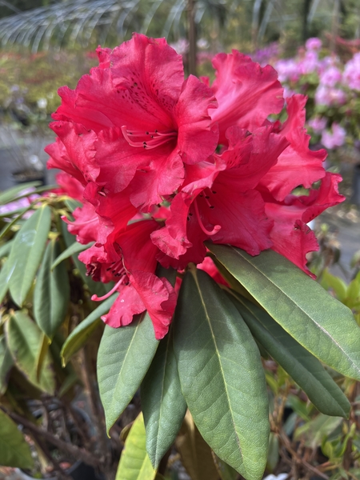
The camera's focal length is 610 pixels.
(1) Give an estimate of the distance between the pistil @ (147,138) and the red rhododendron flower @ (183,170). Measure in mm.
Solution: 44mm
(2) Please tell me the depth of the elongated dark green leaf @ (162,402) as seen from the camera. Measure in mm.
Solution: 341mm
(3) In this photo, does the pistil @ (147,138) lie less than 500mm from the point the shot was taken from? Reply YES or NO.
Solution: YES
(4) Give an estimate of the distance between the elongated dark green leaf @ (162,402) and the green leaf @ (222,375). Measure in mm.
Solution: 41mm
